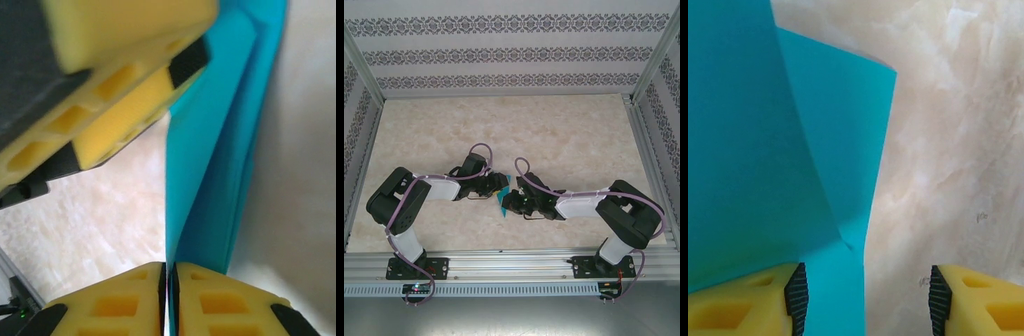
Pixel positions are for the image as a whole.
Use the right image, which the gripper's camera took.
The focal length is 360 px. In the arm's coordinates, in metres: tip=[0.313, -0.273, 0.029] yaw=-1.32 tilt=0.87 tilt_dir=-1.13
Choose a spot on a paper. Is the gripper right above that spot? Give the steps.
Paper: at (735, 112)
Spot straight below the gripper: (831, 259)
Offset right in the image ≈ -0.024 m
Offset up in the image ≈ 0.046 m
Image right, in the arm's axes = (cos(yaw), sin(yaw)) = (cos(-1.32), sin(-1.32)) = (0.248, -0.969)
Image up, in the arm's axes = (-sin(yaw), cos(yaw)) = (0.969, 0.248)
Move = offset right × image right + offset up × image up = -0.024 × (0.248, -0.969) + 0.046 × (0.969, 0.248) = (0.039, 0.035) m
New position = tip + move = (0.313, -0.273) + (0.039, 0.035) = (0.352, -0.238) m
Distance to move = √(0.039² + 0.035²) = 0.052 m
Lined up (within 0.02 m)? 0.052 ≥ 0.02, so no
